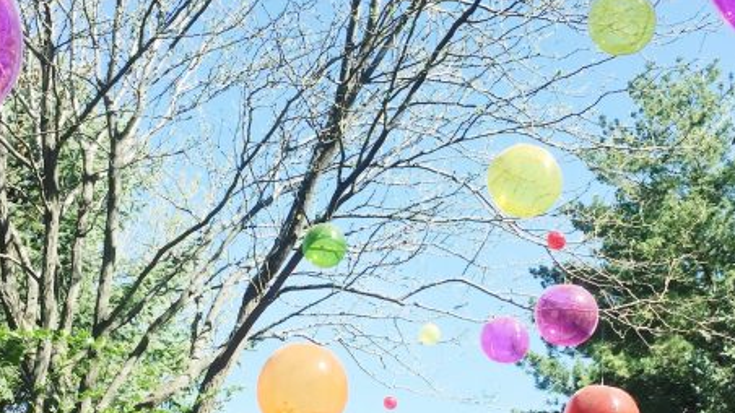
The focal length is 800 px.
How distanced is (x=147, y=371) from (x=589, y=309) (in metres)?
3.24

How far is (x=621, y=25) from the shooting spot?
12.7 feet

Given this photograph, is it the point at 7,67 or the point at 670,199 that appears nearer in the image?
the point at 7,67

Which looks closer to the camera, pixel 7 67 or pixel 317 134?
pixel 7 67

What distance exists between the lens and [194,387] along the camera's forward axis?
284 inches

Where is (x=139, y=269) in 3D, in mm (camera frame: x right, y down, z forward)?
(-2826, 778, 10000)

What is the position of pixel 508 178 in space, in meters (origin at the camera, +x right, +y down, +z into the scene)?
(0.73, -0.15, 4.11)

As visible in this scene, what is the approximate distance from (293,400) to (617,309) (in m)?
2.53

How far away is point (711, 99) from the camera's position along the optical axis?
17.1 m

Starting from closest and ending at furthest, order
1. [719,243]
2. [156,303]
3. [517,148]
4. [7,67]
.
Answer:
[7,67]
[517,148]
[156,303]
[719,243]

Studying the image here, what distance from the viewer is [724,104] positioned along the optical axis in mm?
17342

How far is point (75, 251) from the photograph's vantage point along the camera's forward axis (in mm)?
6315

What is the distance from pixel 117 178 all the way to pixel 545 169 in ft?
12.1

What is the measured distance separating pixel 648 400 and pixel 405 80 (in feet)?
36.8

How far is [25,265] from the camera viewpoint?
6.00m

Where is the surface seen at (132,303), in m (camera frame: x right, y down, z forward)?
(-2.82, 1.16, 9.68)

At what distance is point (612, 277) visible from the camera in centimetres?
511

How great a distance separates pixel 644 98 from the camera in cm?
1616

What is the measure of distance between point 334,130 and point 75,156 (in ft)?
17.4

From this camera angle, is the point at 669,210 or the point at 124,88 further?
the point at 669,210

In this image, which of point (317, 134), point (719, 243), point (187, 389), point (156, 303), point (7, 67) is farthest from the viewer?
point (719, 243)

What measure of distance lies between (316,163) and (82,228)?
2131mm

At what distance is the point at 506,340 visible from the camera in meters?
5.21
